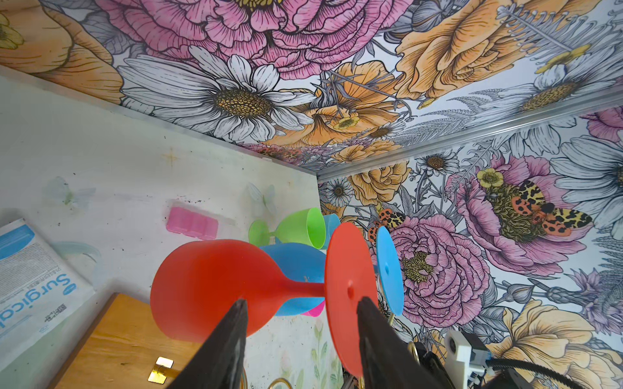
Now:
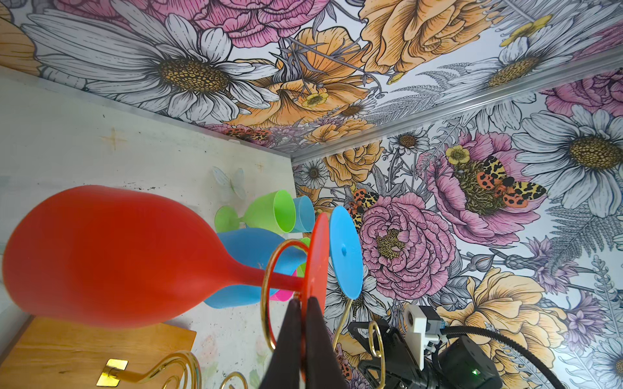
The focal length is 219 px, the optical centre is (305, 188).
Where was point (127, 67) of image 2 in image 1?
[189, 96]
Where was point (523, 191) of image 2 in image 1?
[565, 218]
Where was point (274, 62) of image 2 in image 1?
[313, 91]
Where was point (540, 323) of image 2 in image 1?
[591, 366]
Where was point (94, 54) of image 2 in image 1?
[166, 87]
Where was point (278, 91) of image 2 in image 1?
[314, 116]
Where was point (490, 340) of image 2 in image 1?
[535, 380]
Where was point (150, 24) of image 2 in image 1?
[215, 63]
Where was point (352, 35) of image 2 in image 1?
[387, 67]
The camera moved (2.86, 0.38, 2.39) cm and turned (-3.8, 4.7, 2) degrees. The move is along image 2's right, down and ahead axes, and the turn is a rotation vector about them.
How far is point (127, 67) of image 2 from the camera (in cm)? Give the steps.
Same point in image 1: (189, 96)
Lens distortion: small, but non-square pixels can throw off triangulation
Estimated depth ≈ 31.7 cm
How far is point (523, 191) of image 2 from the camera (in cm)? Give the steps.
Same point in image 1: (565, 218)
Lens distortion: small
Without the rotation = (565, 218) rotated by (3.8, -4.7, -2) degrees = (525, 193)
Parallax in x = 525 − 523 = 2 px, too small to triangulate
Estimated depth ≈ 62.3 cm
